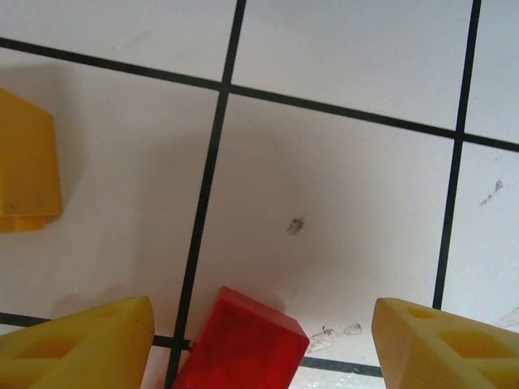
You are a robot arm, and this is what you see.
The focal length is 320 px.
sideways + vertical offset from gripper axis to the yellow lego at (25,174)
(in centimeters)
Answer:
7.7 centimeters to the left / 3.3 centimeters up
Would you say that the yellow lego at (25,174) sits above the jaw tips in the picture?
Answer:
yes
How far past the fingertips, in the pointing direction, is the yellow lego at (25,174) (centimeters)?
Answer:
2.6 centimeters
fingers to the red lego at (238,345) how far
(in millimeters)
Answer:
19 millimeters
